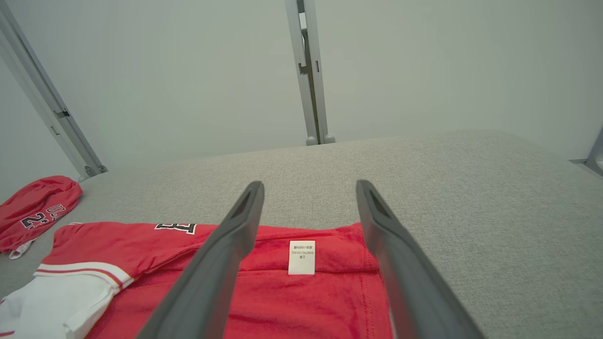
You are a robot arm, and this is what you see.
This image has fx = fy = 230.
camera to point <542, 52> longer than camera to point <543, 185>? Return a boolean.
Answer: true
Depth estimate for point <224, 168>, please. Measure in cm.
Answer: 48.0 cm
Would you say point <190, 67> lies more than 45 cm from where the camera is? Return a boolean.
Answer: true
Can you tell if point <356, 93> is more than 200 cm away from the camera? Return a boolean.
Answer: false
